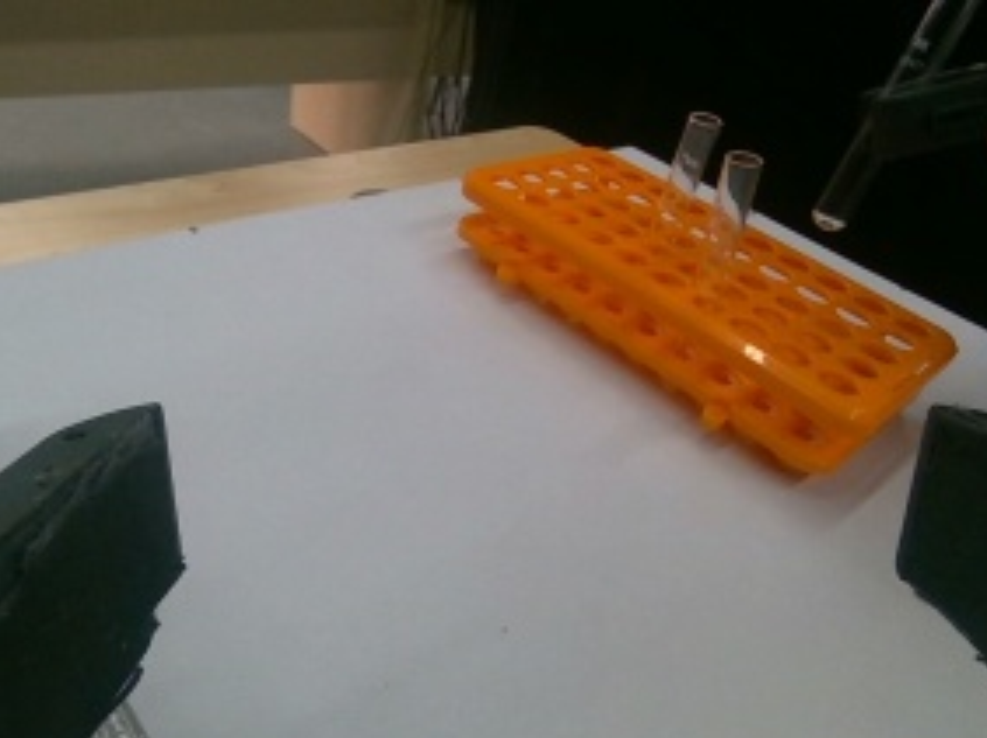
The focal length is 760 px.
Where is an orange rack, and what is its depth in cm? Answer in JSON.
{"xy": [799, 358], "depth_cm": 33.5}
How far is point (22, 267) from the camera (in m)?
0.36
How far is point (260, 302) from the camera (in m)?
0.38
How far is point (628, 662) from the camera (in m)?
0.25
